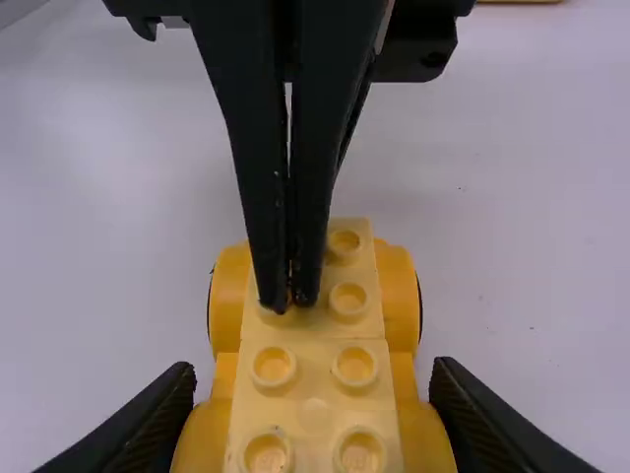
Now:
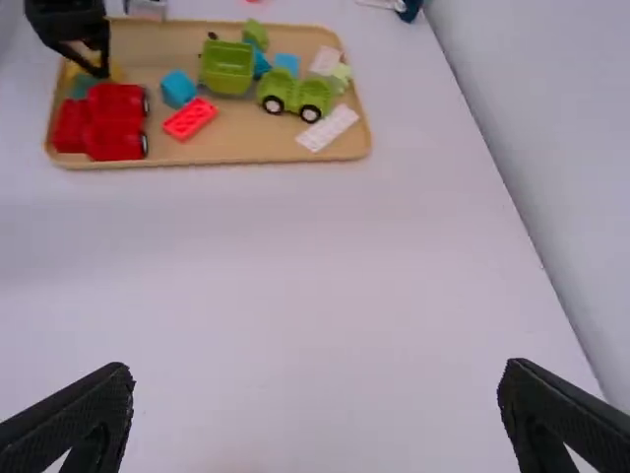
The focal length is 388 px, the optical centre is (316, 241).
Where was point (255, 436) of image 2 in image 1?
[464, 253]
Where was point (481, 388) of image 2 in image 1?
out of view
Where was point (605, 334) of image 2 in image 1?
out of view
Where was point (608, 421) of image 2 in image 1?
on the gripper
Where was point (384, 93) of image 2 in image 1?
out of view
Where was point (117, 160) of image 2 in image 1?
out of view
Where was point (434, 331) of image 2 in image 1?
out of view
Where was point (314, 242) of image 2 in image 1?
[514, 61]
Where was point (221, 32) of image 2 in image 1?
out of view
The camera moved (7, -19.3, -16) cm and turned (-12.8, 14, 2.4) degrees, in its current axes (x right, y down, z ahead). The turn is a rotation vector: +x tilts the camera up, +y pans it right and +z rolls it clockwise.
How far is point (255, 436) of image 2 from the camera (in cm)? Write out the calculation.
Match in image 1: (464, 253)
Lens distortion: small
With the camera's turn undone = (464, 253) rotated by (12.8, -14, -2.4) degrees = (363, 163)
Shift in y = 163 − 436 = -273 px
Pixels from centre = 163 − 241 = -78 px
Depth = (focal length × move down − pixels from centre × move ahead) ÷ shift = (388 × (-19.3) − (-78) × (-16)) ÷ (-273) = (-7488.4 − 1248) ÷ (-273) = -8736.4 ÷ (-273) = 32.0 cm
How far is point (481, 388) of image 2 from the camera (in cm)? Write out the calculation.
Match in image 1: out of view, so can't triangulate
Estimated depth ≈ 36.9 cm
